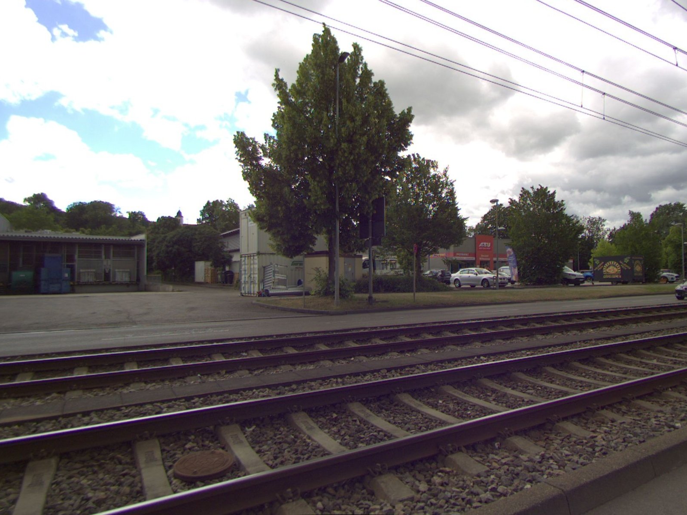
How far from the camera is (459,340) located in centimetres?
818

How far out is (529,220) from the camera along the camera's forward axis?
1318 inches

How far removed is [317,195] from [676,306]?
46.1 ft

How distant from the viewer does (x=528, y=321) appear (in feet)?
36.9

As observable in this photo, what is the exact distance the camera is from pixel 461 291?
23.7 meters

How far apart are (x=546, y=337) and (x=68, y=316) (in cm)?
1520

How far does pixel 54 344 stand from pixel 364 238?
1307 cm

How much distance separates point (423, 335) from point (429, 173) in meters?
22.1

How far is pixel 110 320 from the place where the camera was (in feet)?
45.8

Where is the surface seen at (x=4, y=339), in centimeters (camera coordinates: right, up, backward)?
(-804, -186, -1014)

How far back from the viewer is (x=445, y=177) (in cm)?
2807

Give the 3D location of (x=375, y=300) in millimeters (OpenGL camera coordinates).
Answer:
(1449, -1842, -18906)

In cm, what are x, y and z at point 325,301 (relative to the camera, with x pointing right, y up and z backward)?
(-79, -182, -1834)

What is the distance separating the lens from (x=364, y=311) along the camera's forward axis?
16.9m

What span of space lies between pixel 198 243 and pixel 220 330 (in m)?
37.7

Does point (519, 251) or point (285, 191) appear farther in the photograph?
point (519, 251)

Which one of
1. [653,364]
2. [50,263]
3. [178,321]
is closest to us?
[653,364]

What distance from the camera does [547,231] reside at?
3269 cm

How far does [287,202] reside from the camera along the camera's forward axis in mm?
17565

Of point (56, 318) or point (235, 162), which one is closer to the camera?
point (56, 318)

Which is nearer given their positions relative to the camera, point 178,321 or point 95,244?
point 178,321

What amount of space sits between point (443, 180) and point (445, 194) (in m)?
1.61

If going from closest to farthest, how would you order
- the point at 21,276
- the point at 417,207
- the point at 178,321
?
1. the point at 178,321
2. the point at 417,207
3. the point at 21,276
